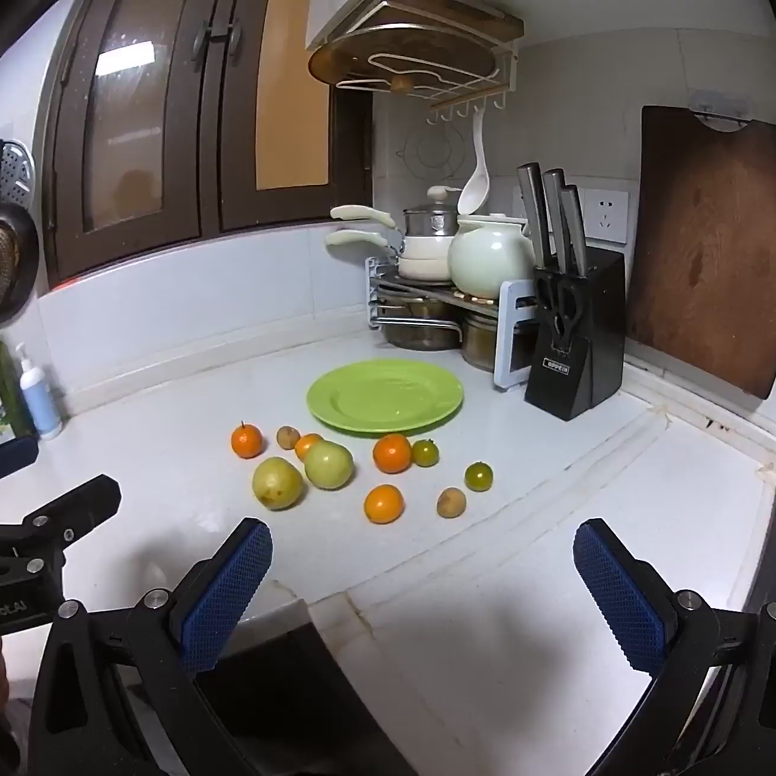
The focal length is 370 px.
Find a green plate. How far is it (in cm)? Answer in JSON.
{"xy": [382, 394], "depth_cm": 53.2}
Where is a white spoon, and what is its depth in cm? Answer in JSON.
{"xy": [472, 197], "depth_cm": 57.7}
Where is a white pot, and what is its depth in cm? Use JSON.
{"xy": [492, 252], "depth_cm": 48.2}
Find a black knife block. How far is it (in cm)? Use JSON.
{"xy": [578, 373], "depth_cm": 44.8}
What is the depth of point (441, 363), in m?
0.654
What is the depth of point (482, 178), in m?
0.557
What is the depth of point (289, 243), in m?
0.649
